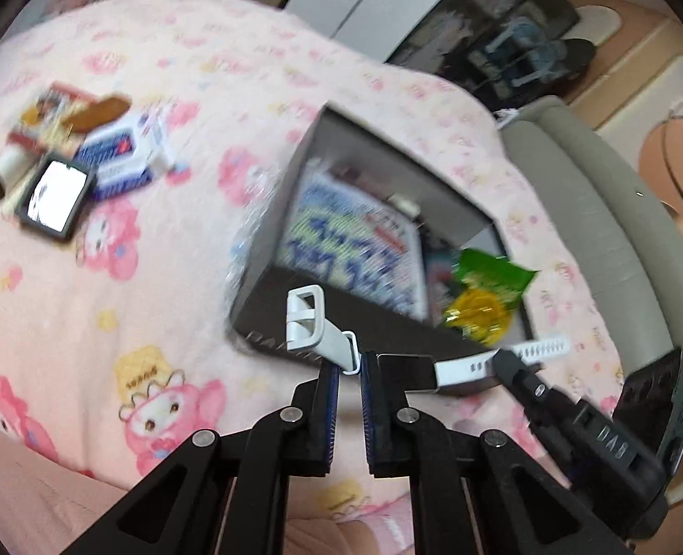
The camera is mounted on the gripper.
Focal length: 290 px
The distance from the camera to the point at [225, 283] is 8.3 in.
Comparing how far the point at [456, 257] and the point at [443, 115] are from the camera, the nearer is the point at [456, 257].
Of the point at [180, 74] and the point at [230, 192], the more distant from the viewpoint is the point at [180, 74].
